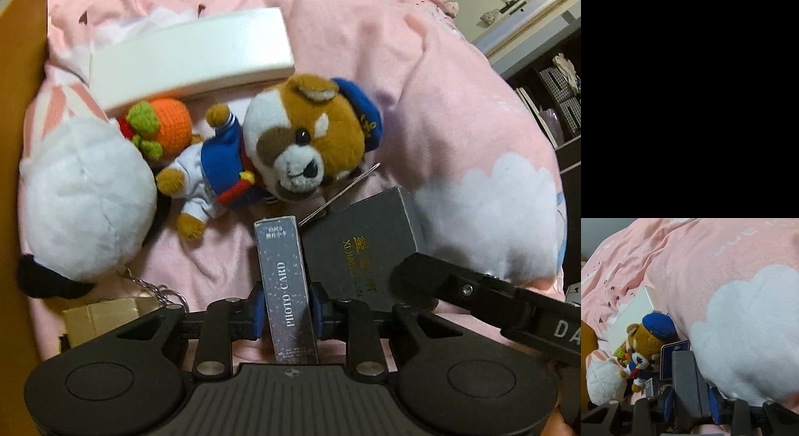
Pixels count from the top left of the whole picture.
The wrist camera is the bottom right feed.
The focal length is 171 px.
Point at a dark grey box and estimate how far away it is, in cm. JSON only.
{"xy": [687, 382], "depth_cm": 13.1}
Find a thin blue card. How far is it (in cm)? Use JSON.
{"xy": [666, 361], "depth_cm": 17.9}
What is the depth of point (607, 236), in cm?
147.0
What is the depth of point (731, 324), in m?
0.109
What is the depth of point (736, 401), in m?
0.091
